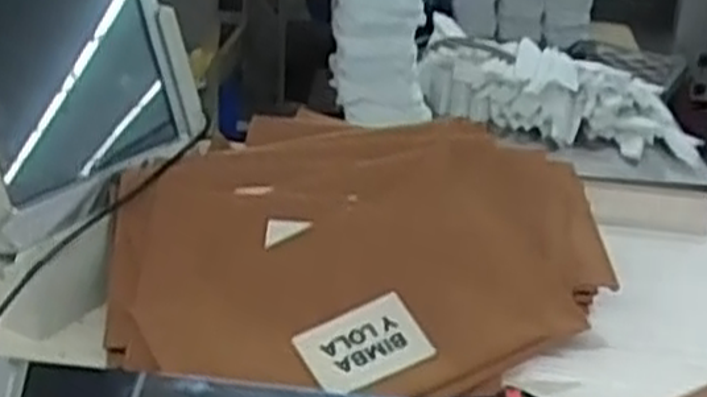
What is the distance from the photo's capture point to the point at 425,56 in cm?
177.3

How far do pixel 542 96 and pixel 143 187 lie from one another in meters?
1.294

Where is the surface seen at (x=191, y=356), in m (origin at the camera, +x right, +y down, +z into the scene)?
(-0.076, 0.075, 0.475)

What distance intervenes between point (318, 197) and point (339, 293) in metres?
0.057

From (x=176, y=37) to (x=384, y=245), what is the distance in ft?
0.617

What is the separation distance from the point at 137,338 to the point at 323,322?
0.292 feet

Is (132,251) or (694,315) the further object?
(694,315)

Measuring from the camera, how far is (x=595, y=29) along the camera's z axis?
2634 mm

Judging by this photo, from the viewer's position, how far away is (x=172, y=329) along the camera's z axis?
484 mm

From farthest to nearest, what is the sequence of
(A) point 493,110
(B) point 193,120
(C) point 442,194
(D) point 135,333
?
(A) point 493,110
(B) point 193,120
(C) point 442,194
(D) point 135,333

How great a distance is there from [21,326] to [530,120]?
1335 mm

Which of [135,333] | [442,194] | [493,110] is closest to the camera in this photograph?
[135,333]

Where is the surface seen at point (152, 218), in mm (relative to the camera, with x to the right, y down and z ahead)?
(-103, 10, 516)

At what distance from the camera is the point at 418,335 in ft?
1.590

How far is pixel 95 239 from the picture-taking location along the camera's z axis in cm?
52.7

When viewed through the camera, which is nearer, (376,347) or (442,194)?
(376,347)

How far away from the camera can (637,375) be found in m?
0.510

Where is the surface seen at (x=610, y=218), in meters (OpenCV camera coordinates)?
(0.171, 0.013, 0.653)

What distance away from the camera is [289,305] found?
50.0 centimetres

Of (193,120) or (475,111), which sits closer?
(193,120)

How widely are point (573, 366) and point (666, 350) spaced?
0.062 metres

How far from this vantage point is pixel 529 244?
525 mm

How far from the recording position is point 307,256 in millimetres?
513
